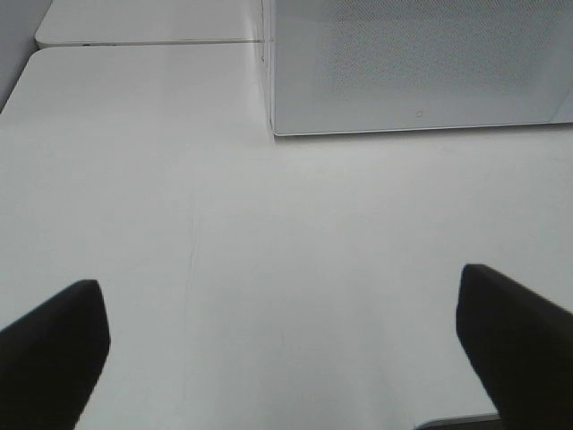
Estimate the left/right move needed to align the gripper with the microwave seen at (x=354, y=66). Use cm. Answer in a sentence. The lateral shift required before the jaws line up with the microwave seen at (x=354, y=66) is 8.2 cm right.
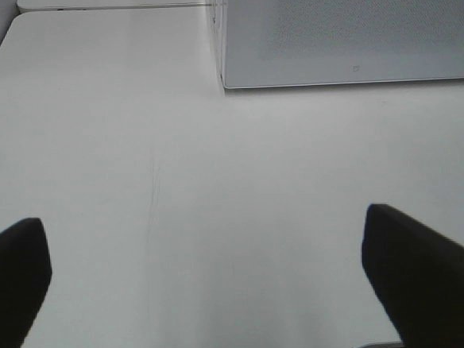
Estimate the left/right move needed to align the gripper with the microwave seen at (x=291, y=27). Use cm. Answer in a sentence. The lateral shift required before the jaws line up with the microwave seen at (x=291, y=27) is 11.0 cm right.
